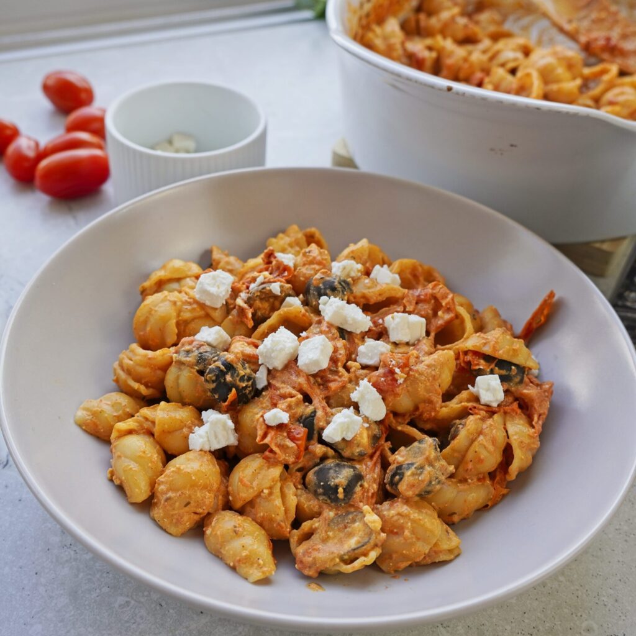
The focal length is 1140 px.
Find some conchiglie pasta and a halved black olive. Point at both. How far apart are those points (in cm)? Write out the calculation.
Conchiglie pasta: at (172, 318), depth ~ 43.0 cm
Halved black olive: at (417, 469), depth ~ 38.2 cm
Offset across the image ~ 10.1 cm
Depth offset = 43.0 - 38.2 = 4.8 cm
Total distance = sqrt(offset across the image**2 + depth offset**2) = sqrt(10.1**2 + 4.8**2) = 11.2 cm
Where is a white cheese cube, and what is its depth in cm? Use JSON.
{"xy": [344, 315], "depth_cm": 42.2}
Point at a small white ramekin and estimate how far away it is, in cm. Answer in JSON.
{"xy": [187, 114], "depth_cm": 56.6}
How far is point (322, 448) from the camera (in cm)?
39.2
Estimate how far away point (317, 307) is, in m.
0.437
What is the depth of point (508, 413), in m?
0.413
